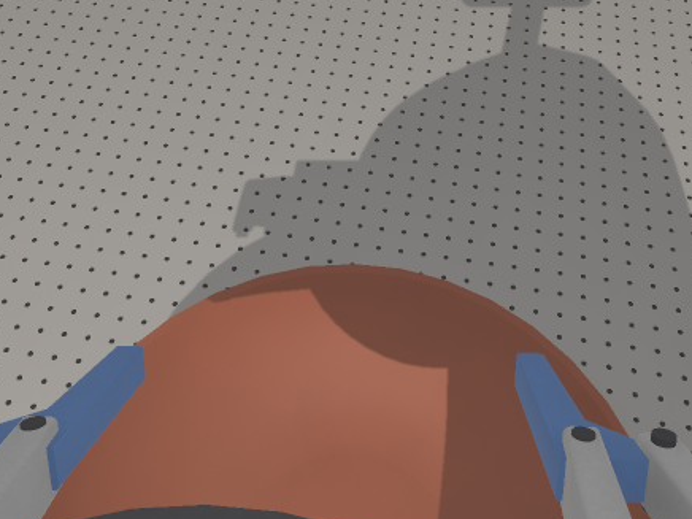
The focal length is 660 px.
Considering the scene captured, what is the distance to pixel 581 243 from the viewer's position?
0.27 meters

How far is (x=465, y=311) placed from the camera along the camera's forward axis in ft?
0.72

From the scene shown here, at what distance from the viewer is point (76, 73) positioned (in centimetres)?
32.7

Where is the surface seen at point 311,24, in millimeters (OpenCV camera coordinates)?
(-17, -122, 340)

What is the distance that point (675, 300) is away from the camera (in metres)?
0.26

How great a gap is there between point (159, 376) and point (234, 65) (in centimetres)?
17.2

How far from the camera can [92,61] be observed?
13.04 inches

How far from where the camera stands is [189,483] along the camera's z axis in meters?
0.22

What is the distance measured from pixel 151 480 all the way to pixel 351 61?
21.1 centimetres

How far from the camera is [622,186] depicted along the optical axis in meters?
0.29

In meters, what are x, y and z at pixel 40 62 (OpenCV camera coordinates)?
(-0.149, -0.097, 0.331)

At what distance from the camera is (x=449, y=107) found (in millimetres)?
311

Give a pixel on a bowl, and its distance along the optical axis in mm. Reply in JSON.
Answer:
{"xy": [357, 427], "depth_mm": 235}
